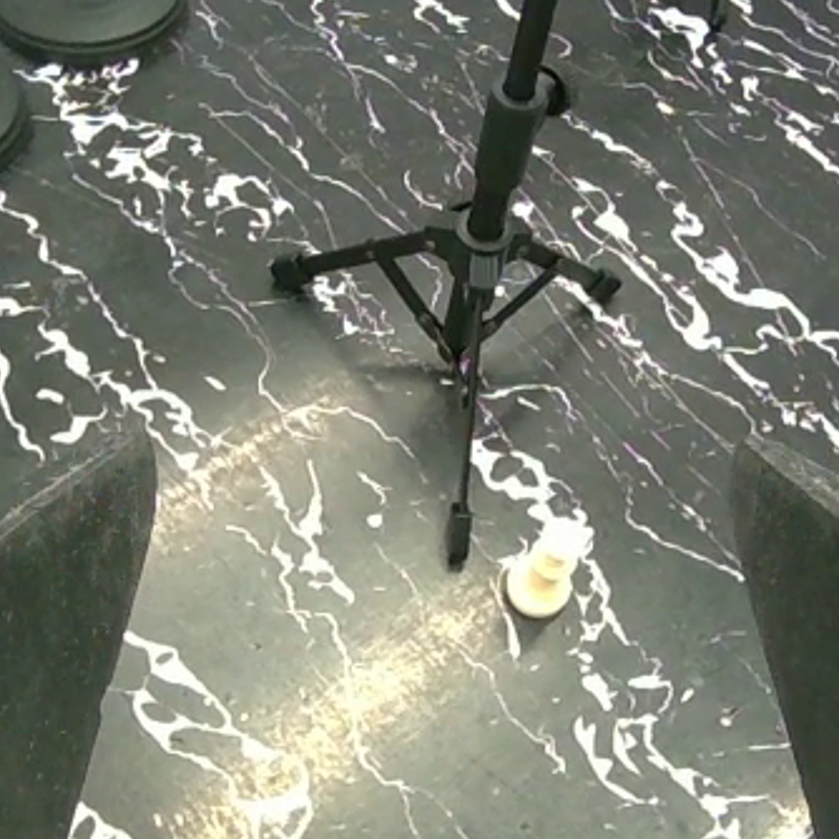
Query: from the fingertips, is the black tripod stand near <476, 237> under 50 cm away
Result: Yes.
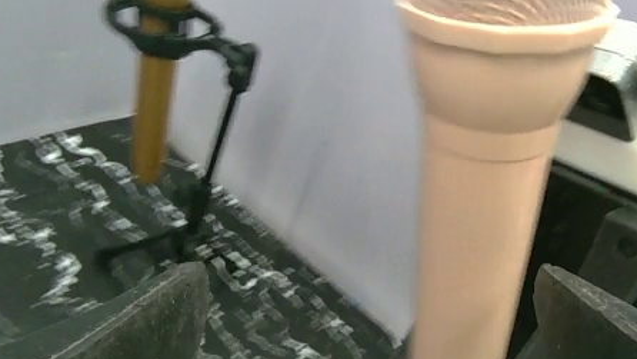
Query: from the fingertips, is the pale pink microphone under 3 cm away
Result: No.
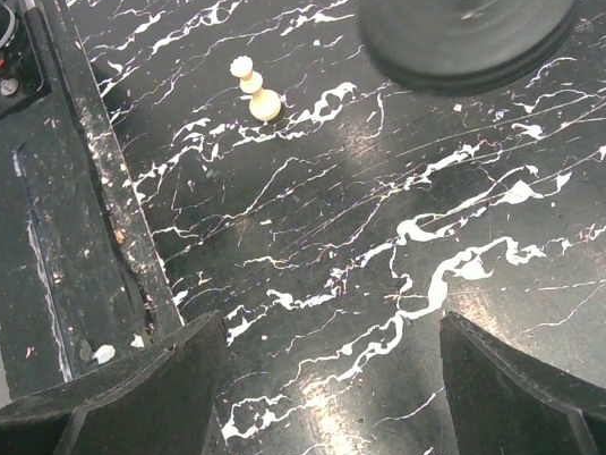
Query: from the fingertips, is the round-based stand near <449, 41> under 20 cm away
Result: No.
